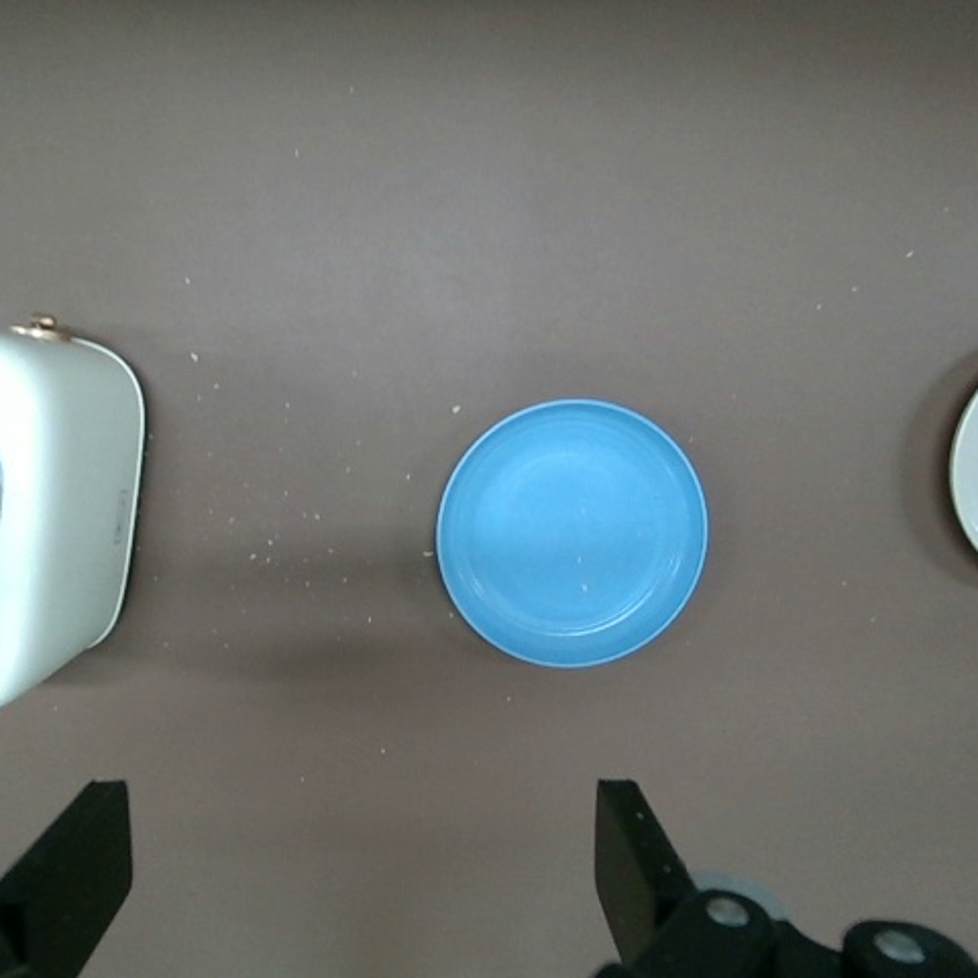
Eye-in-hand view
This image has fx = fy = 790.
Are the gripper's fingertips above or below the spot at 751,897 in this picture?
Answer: above
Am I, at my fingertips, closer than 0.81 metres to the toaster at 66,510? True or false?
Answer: true
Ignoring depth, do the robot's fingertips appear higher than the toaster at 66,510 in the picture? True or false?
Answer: false
